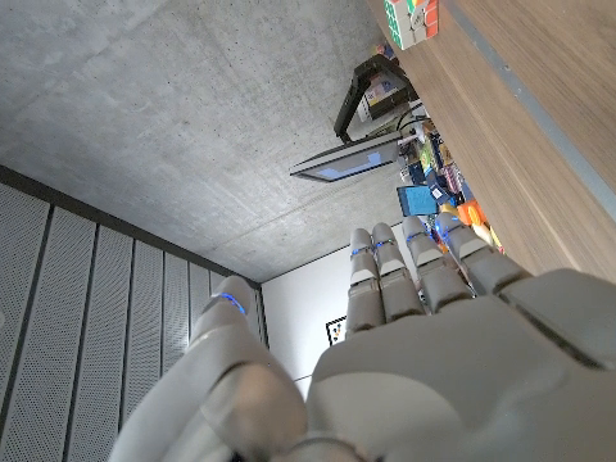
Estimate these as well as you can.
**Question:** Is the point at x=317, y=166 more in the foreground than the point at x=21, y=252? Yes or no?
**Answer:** yes

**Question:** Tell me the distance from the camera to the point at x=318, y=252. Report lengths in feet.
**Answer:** Its depth is about 8.6 feet.

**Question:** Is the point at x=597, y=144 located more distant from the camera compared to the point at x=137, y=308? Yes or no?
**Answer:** no

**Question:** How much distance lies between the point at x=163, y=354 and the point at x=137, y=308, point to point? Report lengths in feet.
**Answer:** Around 0.9 feet.

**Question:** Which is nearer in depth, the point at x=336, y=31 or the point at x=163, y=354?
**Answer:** The point at x=336, y=31 is in front.

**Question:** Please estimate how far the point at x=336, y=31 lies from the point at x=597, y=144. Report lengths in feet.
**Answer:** Somewhere around 3.8 feet.

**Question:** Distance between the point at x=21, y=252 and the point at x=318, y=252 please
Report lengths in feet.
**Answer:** Somewhere around 6.1 feet.

